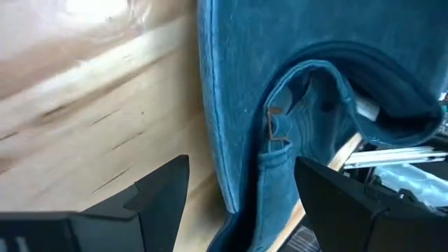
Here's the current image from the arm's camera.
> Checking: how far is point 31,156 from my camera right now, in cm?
About 7.1 centimetres.
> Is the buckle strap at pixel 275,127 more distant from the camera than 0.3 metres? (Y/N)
N
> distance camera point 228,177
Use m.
About 0.112 metres.
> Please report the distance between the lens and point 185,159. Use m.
Around 0.099 metres.
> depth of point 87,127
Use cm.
It's about 8.0 centimetres away.
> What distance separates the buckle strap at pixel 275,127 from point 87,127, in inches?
Best guess: 3.5 inches.
